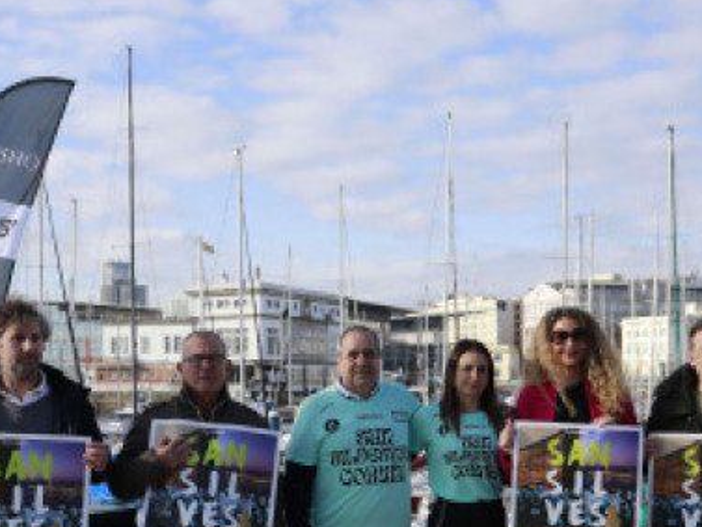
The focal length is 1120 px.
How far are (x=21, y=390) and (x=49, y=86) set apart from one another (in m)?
10.8

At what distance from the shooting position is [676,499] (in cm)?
569

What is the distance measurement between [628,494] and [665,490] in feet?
0.72

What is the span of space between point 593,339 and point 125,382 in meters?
76.7

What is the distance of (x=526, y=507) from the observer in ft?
18.7

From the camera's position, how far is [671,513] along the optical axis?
5.71m

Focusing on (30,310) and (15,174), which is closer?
(30,310)

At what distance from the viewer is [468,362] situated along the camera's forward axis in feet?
18.5

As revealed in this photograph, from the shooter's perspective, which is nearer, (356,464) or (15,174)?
(356,464)

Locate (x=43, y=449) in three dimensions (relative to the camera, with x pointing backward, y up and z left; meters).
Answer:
(-5.50, -0.90, 1.48)

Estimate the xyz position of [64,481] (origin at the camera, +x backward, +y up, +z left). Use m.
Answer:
(-5.52, -1.06, 1.39)

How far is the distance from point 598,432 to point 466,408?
0.69 metres

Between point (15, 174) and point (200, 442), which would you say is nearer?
point (200, 442)

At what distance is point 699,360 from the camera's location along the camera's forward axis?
571cm

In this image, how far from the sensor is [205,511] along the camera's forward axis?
5637 mm

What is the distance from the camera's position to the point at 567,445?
18.7 feet

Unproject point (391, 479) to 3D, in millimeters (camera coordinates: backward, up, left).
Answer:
(-5619, -1092, -209)

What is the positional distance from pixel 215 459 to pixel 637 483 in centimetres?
216

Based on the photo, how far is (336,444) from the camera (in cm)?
563

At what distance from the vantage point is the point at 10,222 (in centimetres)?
1491

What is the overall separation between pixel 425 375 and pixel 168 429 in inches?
2646
